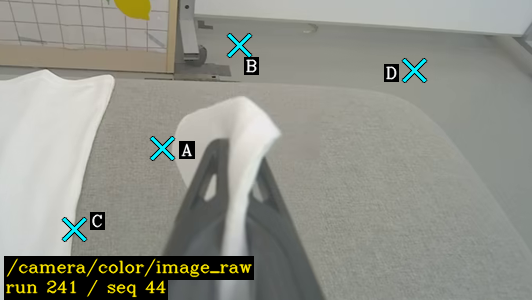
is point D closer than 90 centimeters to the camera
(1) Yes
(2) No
(2) No
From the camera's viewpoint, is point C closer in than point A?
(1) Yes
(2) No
(1) Yes
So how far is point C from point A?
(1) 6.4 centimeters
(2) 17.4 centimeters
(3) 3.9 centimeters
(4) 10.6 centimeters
(4) 10.6 centimeters
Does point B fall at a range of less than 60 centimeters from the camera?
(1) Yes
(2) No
(2) No
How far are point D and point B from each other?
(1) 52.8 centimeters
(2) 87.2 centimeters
(1) 52.8 centimeters
